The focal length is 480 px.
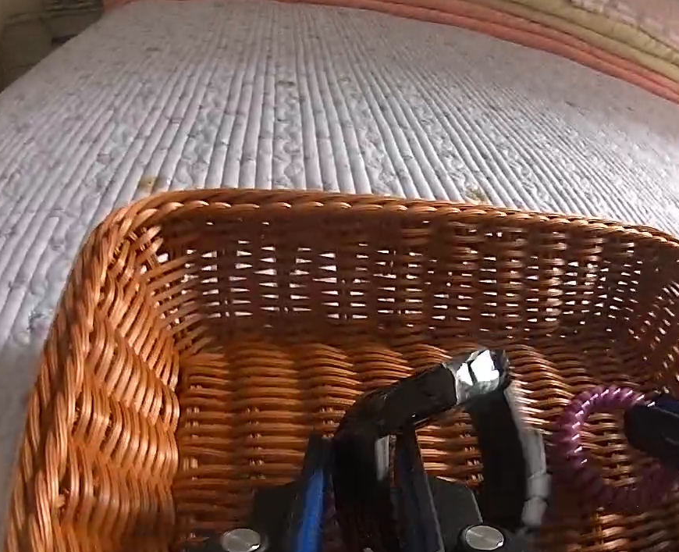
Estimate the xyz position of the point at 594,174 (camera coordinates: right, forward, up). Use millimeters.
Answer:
(247, 418, 106)

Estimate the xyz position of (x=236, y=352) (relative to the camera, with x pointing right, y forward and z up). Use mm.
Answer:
(-41, 188, -30)

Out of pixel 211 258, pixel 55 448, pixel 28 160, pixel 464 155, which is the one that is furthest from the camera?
pixel 464 155

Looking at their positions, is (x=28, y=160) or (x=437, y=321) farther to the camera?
(x=28, y=160)

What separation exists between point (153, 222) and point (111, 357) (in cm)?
5.6

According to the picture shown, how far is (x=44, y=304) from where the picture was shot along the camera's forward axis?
0.671 feet

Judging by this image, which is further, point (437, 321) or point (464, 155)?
point (464, 155)

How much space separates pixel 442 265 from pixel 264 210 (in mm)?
75

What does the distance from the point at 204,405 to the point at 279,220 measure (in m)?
0.07

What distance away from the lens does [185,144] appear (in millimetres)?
333

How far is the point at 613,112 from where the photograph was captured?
2.137ft

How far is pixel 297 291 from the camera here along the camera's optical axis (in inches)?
7.55

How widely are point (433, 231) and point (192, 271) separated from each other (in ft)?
0.31

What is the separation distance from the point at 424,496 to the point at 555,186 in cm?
35.9

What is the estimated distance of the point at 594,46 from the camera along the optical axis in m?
0.92

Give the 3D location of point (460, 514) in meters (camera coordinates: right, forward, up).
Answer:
(0.022, 0.077, -0.042)

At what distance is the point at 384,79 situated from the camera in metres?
0.51

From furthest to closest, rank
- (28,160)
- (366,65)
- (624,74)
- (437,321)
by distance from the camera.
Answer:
1. (624,74)
2. (366,65)
3. (28,160)
4. (437,321)

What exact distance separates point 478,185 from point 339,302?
200 mm

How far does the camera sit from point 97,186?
0.28 metres

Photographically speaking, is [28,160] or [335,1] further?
[335,1]

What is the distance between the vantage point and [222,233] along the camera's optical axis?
177mm

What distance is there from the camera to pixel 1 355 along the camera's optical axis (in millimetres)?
178
